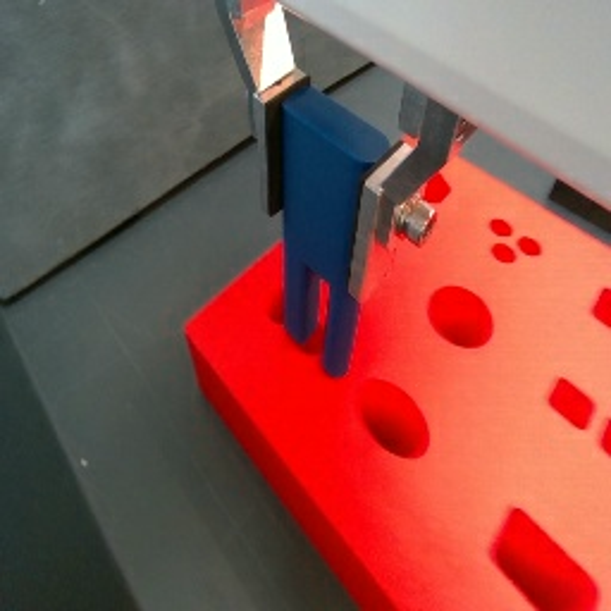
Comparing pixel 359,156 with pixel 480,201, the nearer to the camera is pixel 359,156.
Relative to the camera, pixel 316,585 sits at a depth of seven inches.
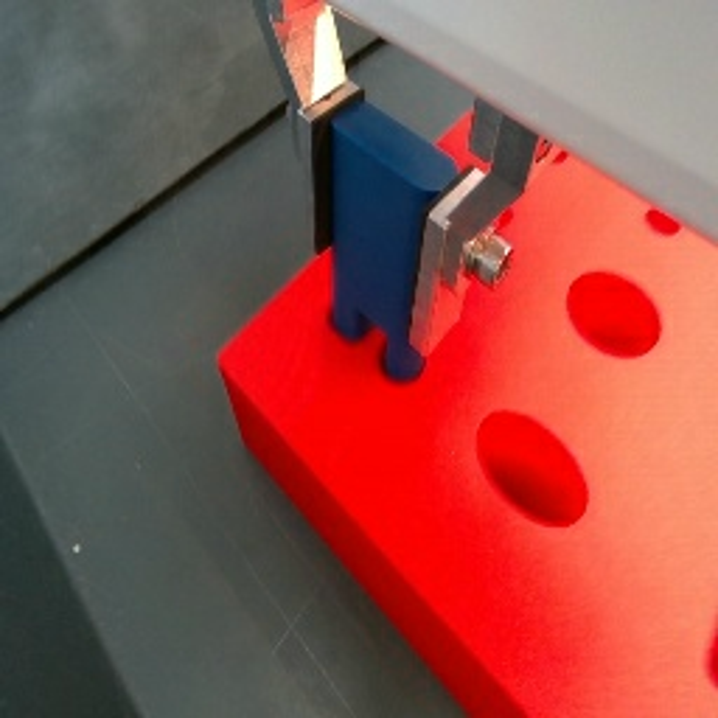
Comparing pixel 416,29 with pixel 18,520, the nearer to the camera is pixel 416,29.
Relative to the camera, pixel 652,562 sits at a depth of five inches.
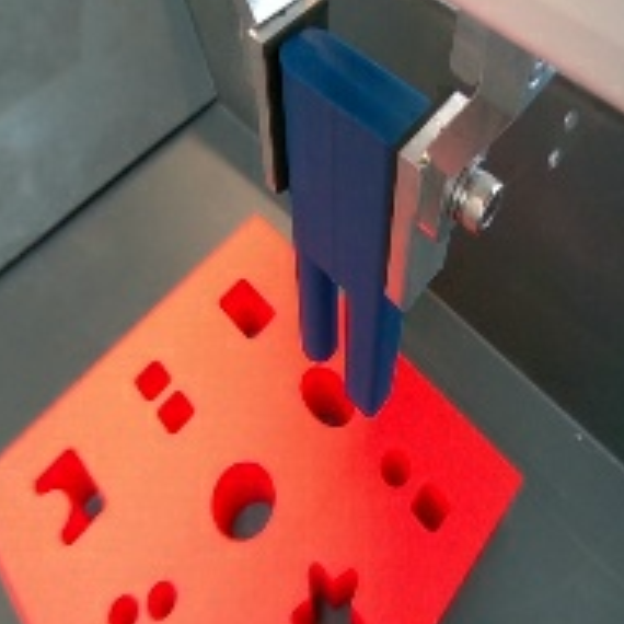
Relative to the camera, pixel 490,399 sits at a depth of fourteen inches.
